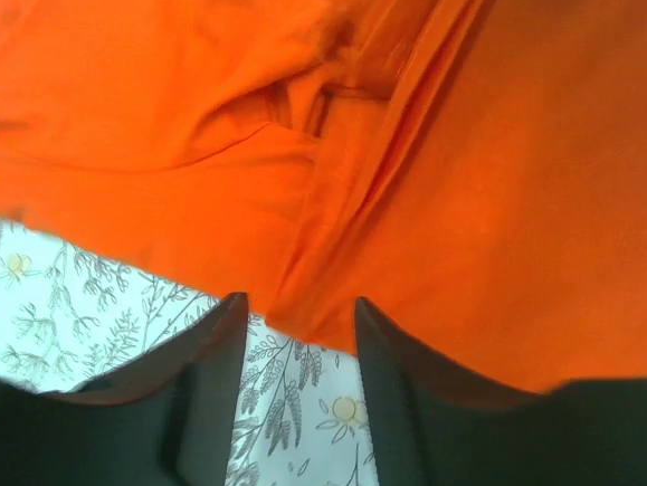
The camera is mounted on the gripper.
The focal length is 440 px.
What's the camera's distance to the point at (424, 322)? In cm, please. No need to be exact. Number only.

18

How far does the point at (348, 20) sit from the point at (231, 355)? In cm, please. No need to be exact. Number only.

15

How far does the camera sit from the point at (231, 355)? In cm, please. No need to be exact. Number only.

11

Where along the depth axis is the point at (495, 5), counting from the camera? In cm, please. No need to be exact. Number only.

17

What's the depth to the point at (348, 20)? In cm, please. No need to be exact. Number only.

18

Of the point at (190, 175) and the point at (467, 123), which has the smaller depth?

point at (467, 123)

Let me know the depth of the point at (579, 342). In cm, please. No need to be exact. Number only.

16

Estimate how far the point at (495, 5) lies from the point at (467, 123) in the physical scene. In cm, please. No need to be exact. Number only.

4

